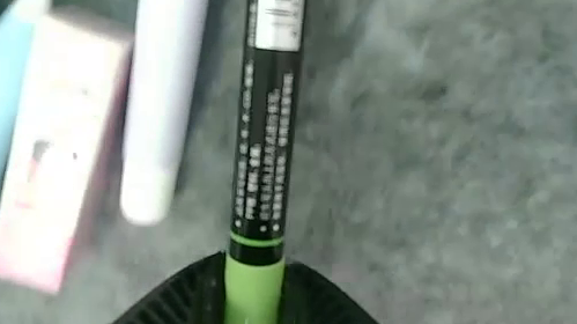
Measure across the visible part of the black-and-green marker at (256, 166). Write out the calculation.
Real size ≈ 1.2 cm
Edges: (234, 164), (289, 169)
Size in pixels = √((289 − 234)² + (169 − 164)²) = 55 px
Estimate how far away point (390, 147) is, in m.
0.119
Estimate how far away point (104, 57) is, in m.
0.100
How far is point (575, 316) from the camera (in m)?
0.140
